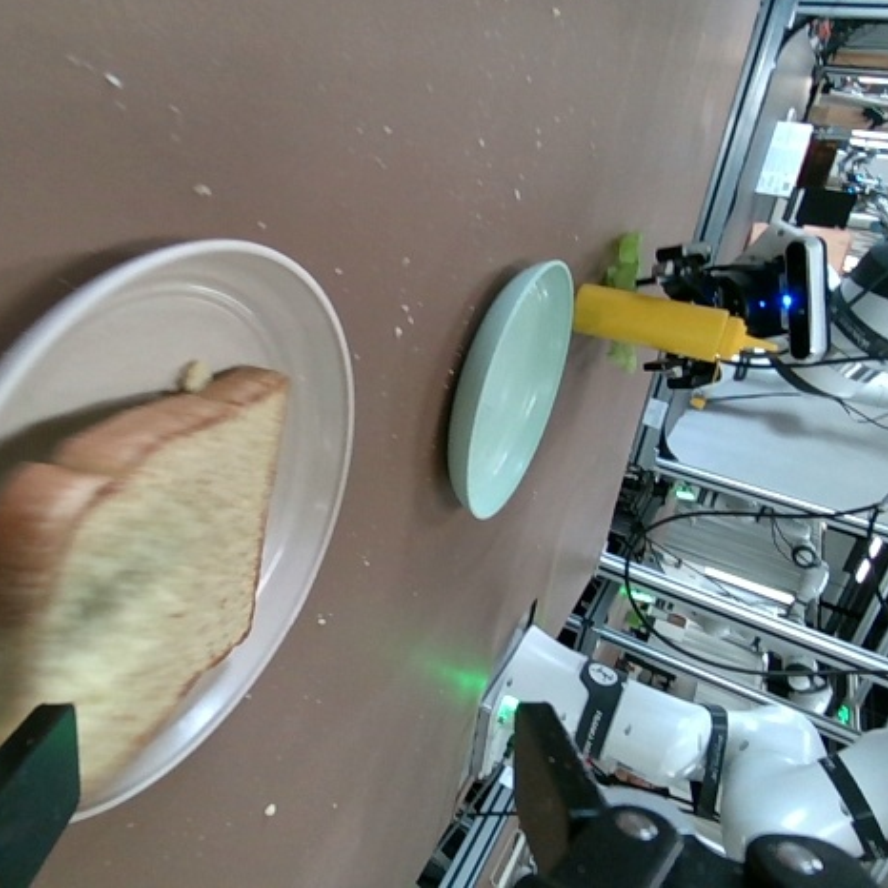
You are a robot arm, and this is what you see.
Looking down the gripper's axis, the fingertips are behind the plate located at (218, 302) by ten centimetres.
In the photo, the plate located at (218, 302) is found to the left of the gripper.
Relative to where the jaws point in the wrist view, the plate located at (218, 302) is ten centimetres up.
